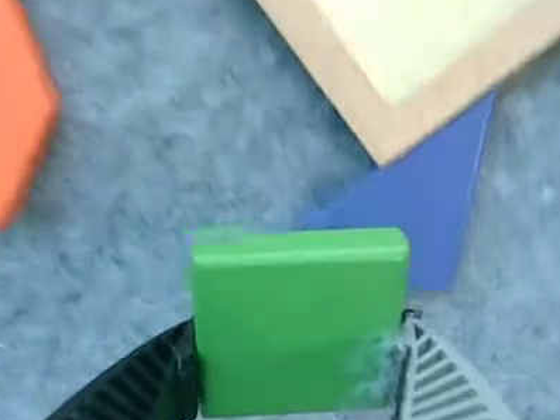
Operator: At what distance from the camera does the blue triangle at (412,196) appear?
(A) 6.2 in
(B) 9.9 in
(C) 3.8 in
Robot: A
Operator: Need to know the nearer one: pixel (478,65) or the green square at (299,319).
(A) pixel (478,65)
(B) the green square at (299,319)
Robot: B
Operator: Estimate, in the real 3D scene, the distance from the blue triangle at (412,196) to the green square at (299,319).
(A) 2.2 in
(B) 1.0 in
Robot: A
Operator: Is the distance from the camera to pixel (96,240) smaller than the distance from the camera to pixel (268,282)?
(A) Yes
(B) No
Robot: B
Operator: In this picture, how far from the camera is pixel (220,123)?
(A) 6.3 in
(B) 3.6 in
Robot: A
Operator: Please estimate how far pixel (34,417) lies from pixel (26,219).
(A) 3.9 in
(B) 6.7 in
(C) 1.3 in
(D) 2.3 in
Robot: D
